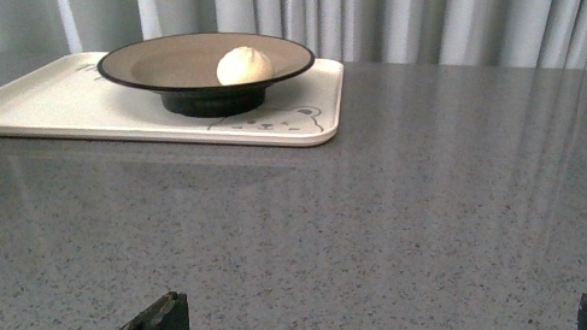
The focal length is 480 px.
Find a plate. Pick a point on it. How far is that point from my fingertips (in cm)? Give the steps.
Where the fingertips would meet: pixel (371, 307), depth ≈ 10.0 cm
Plate: pixel (174, 66), depth ≈ 55.7 cm
Forward = object depth − fingertip depth = 55.7 − 10.0 = 45.7 cm
Right of the fingertips ≈ -19.4 cm
Down from the fingertips ≈ -17.8 cm
Distance = √(forward² + right² + down²) = √(45.7² + (-19.4)² + (-17.8)²) = 52.7 cm
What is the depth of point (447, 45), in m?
0.72
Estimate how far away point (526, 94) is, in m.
0.60
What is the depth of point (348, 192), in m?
0.37
